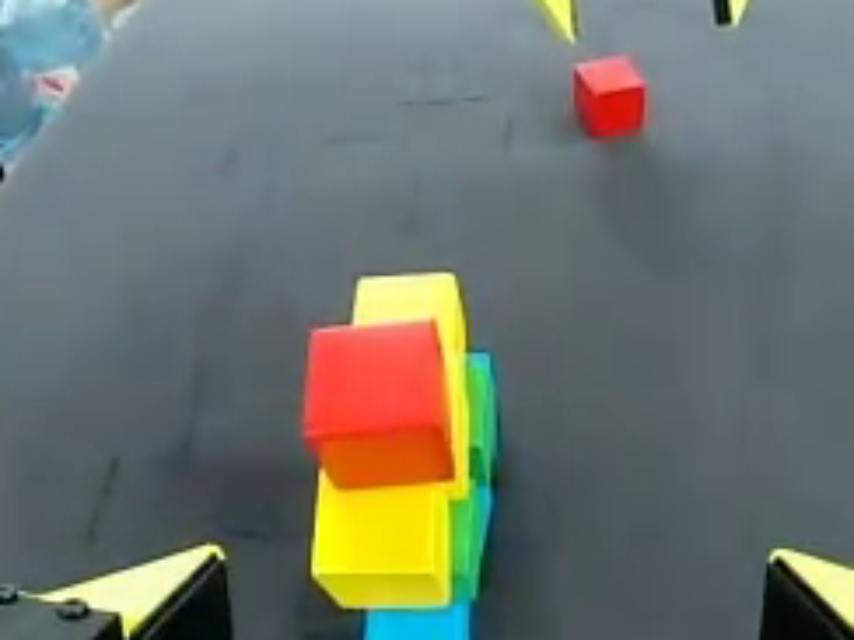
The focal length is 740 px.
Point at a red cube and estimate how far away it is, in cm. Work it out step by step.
Location: (376, 414)
Edges: (367, 326), (383, 483)
Apparent size = √((383 - 367)² + (483 - 326)²) = 158 px
True size ≈ 3.7 cm
Distance from the camera = focal length × true size / apparent size = 740 × 3.7 / 158 = 17.3 cm
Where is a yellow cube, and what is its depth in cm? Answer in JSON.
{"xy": [376, 540], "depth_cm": 16.7}
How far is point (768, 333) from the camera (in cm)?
30.6
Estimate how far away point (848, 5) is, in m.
0.49
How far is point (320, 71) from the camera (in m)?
0.47
